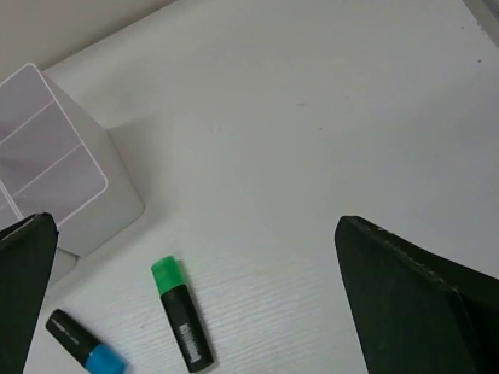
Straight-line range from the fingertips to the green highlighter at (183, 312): 294 millimeters.
